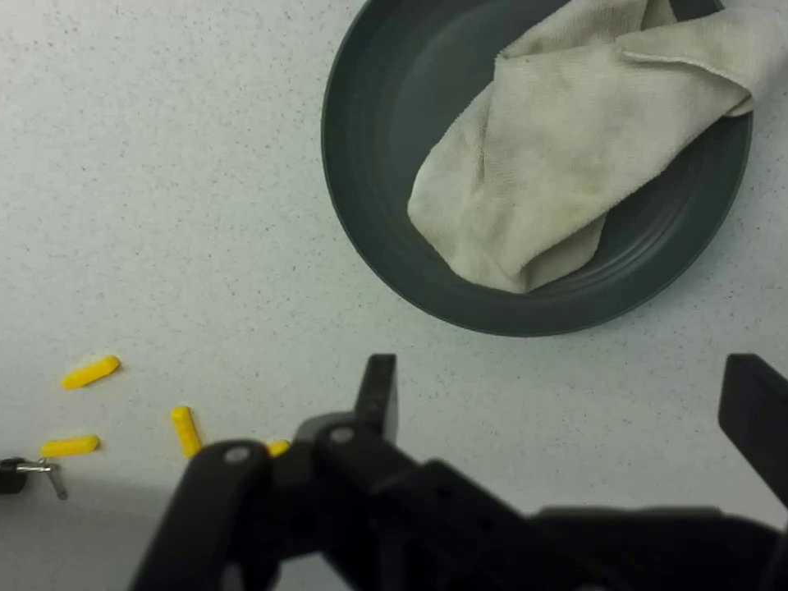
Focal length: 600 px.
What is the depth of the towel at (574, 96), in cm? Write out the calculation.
Physical size: about 11.5 cm
Opposite edges: (519, 37), (651, 179)
Apparent size = sqrt((651 - 519)^2 + (179 - 37)^2) = 194 px
Distance = focal length * physical size / apparent size = 600 * 11.5 / 194 = 35.6 cm
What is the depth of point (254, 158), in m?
0.410
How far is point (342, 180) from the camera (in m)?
0.384
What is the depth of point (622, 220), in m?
0.399
